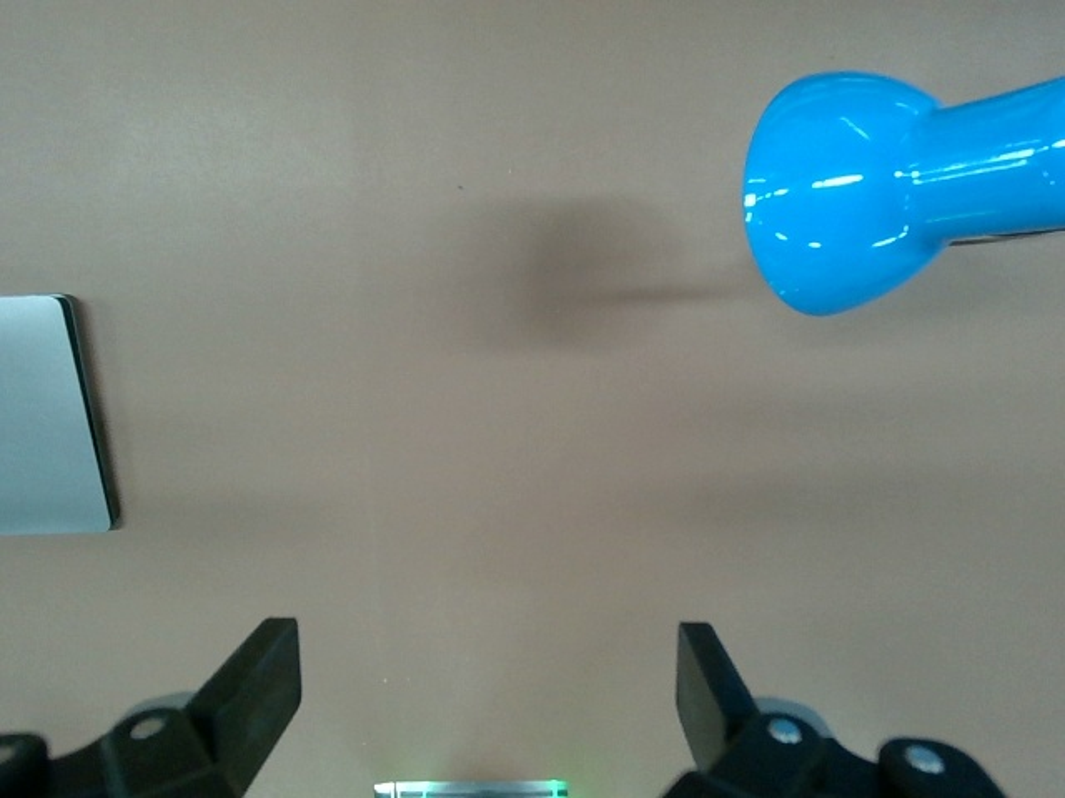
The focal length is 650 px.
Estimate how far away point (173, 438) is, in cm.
56.5
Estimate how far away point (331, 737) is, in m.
0.640
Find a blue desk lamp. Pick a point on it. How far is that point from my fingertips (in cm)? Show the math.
Where the fingertips would meet: pixel (494, 635), depth: about 16.4 cm
Blue desk lamp: pixel (867, 175), depth: about 27.1 cm
Forward = object depth - fingertip depth = 27.1 - 16.4 = 10.7 cm
Right of the fingertips: about 15.1 cm
Down from the fingertips: about -15.6 cm
Straight-line distance = sqrt(forward^2 + right^2 + down^2) = sqrt(10.7^2 + 15.1^2 + (-15.6)^2) = 24.2 cm
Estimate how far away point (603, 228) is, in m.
0.530
